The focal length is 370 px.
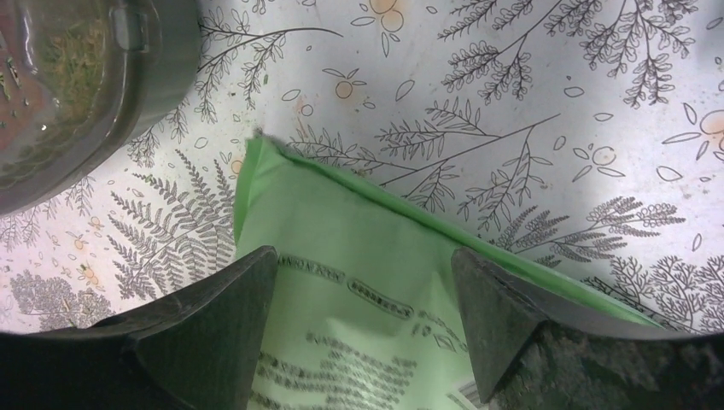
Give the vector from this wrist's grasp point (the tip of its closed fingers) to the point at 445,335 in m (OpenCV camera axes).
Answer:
(0.033, 0.033, 0.002)

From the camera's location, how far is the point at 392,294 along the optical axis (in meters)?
0.15

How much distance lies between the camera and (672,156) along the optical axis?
141mm

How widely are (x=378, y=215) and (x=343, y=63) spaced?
2.85 inches

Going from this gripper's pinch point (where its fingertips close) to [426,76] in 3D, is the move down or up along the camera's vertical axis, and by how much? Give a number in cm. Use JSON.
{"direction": "up", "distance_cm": 7.6}

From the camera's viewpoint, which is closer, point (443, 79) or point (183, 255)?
point (443, 79)

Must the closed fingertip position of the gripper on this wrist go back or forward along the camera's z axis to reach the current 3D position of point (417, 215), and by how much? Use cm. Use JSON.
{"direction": "forward", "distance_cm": 3.0}

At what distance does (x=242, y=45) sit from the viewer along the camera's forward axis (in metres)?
0.18

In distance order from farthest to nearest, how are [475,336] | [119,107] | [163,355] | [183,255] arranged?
[183,255] → [119,107] → [475,336] → [163,355]

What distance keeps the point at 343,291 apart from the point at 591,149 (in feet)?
0.38

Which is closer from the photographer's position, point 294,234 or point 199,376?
point 199,376

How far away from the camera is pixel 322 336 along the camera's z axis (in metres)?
0.14

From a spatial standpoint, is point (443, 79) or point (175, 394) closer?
point (175, 394)

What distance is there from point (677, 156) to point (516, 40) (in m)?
0.08

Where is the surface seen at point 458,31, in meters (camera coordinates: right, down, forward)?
(0.038, -0.073, 0.151)

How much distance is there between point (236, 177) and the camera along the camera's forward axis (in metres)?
0.21

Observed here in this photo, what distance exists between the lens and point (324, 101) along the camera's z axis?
179mm

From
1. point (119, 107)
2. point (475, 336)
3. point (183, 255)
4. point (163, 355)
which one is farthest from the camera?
point (183, 255)

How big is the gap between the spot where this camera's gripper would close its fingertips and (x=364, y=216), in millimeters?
26

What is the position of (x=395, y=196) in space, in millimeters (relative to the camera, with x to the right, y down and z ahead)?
(15, -6, 183)

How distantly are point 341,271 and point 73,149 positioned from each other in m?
0.12

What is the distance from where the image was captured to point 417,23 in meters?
0.15

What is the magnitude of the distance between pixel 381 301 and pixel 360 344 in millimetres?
18

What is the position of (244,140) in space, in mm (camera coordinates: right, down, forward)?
(-66, -37, 201)

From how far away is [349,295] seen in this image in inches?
5.88

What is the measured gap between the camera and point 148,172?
0.761ft

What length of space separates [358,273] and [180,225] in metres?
0.14
